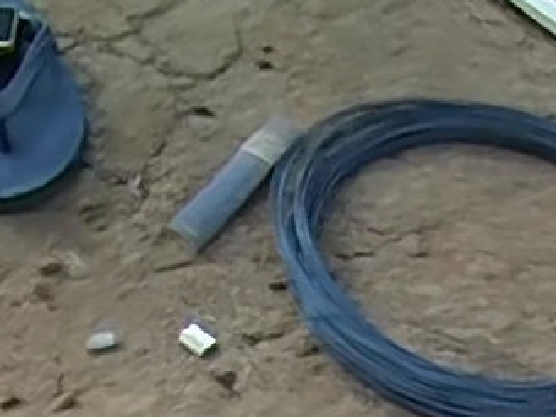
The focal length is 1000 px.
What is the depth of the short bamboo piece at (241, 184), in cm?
80.1
